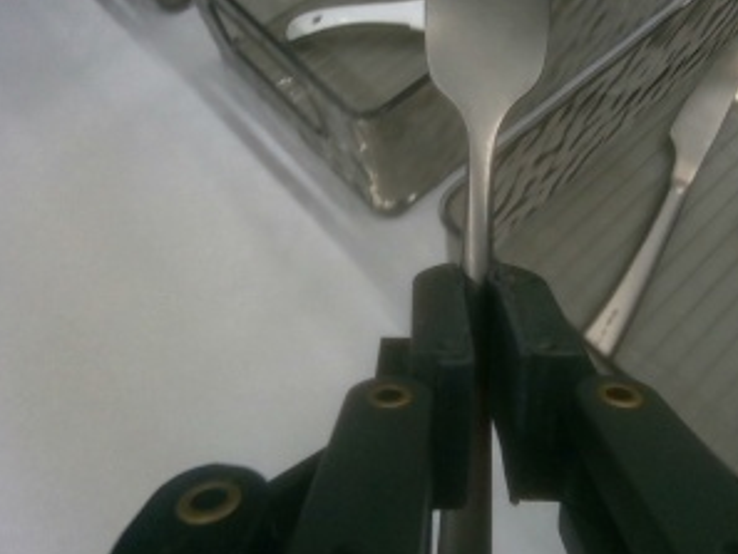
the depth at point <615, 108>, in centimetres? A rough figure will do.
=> 22
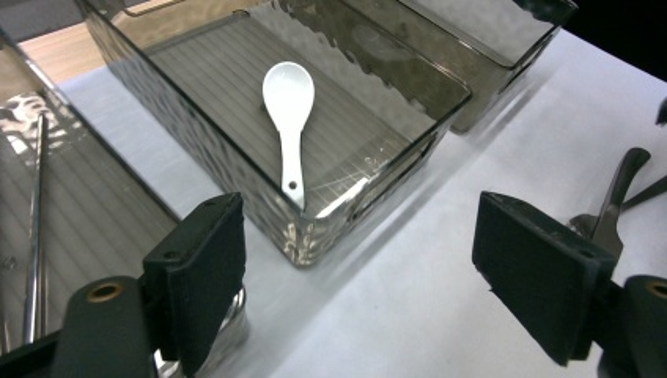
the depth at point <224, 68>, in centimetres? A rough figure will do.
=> 31
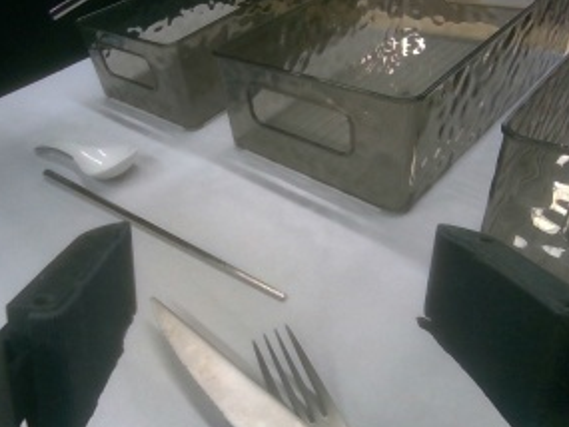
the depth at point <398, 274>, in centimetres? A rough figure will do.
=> 23
